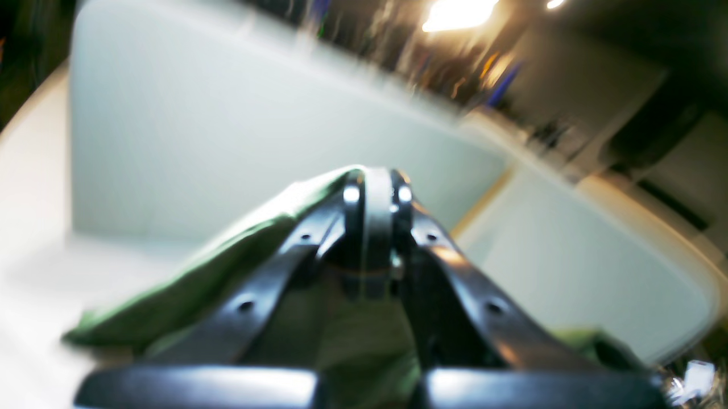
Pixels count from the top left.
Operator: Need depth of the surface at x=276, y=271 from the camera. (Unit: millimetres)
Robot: 72 millimetres
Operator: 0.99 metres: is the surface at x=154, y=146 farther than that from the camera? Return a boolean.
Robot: false
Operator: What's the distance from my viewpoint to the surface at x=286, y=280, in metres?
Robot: 0.070 metres
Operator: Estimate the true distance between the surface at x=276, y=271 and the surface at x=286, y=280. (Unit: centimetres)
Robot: 0.4 centimetres
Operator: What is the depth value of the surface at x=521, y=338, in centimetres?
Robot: 5.6 centimetres
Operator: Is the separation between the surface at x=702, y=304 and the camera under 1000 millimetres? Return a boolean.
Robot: true
